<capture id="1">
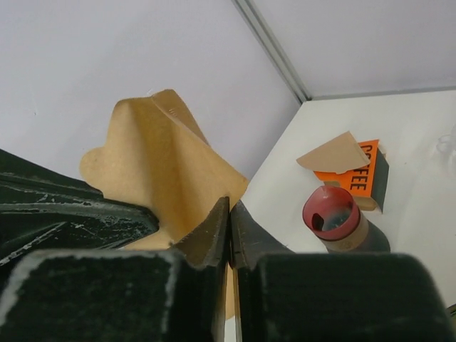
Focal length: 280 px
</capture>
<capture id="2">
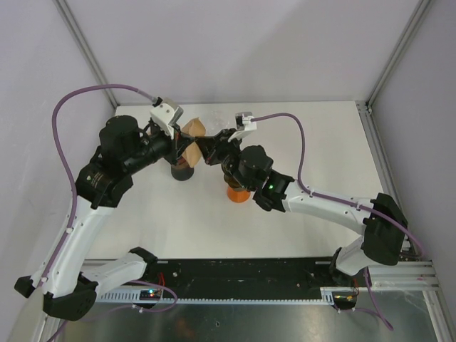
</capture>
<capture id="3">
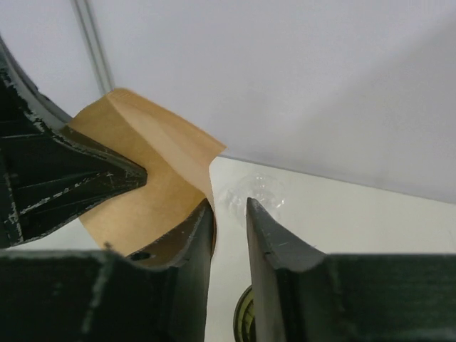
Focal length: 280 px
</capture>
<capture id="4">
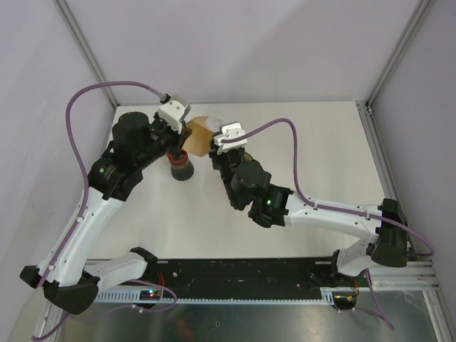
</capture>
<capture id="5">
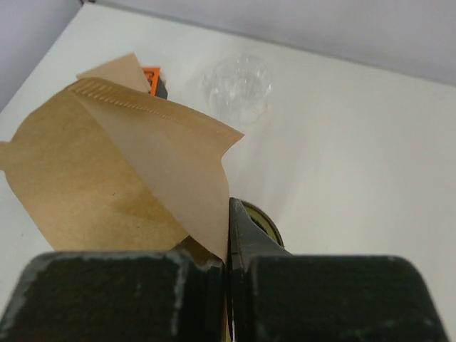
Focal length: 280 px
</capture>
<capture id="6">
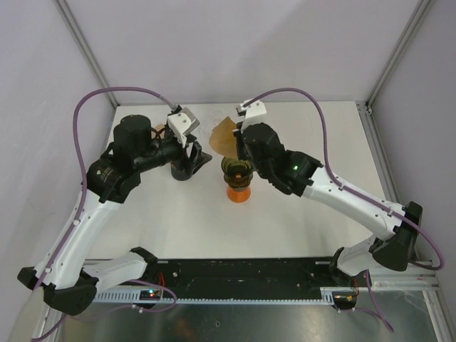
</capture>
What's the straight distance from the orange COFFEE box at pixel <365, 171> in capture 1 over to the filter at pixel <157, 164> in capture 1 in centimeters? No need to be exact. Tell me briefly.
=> ~42 cm
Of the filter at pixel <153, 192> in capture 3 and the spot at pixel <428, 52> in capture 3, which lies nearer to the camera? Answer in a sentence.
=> The filter at pixel <153, 192> in capture 3 is in front.
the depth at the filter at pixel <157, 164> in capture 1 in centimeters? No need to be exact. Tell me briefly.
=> 13 cm from the camera.
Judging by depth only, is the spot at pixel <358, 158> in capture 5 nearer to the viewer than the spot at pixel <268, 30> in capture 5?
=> yep
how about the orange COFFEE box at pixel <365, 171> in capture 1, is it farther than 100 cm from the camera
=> nope
